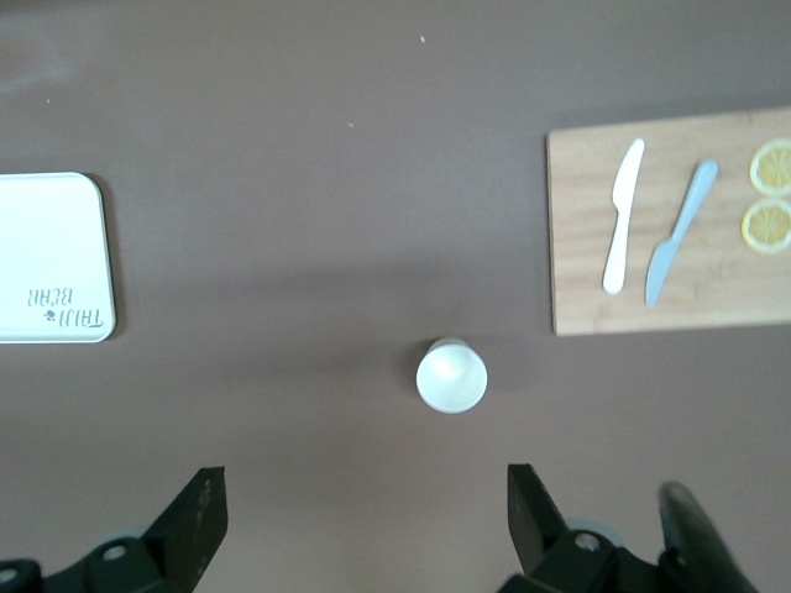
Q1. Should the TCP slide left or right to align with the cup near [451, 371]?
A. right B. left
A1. A.

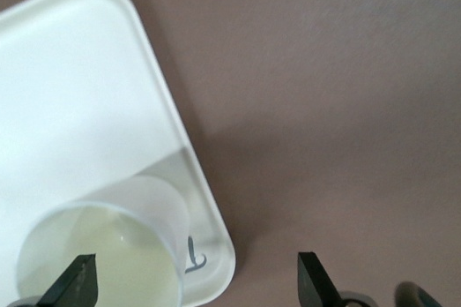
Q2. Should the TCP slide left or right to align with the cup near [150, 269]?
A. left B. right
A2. A.

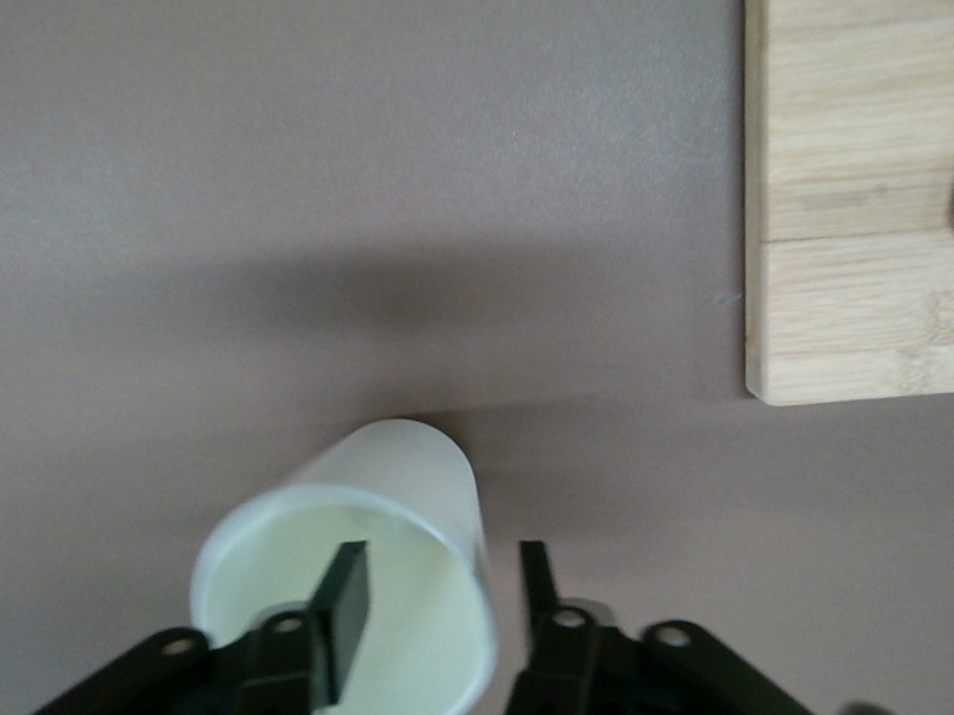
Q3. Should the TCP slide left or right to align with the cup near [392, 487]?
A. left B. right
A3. A.

